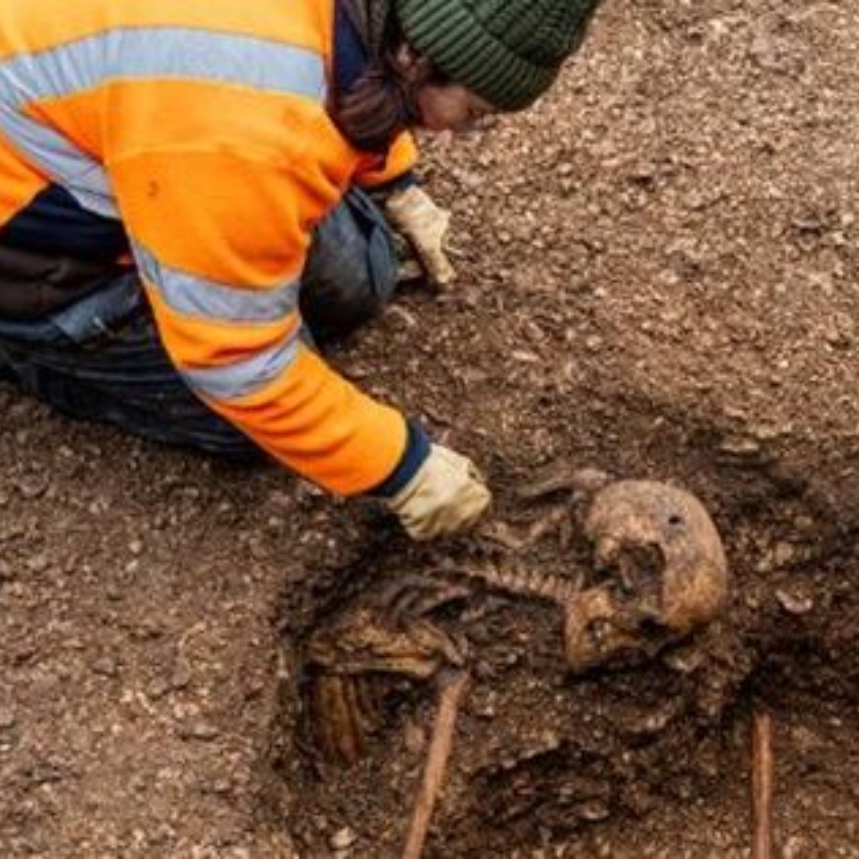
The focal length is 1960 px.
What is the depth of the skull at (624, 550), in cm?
350.4
